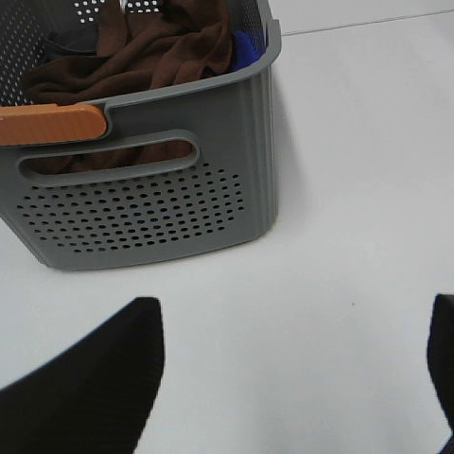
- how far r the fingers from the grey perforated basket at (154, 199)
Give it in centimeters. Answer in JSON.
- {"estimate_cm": 27.0}
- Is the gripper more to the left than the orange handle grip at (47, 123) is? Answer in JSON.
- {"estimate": false}
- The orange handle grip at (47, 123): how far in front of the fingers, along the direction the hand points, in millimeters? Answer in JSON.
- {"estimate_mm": 184}
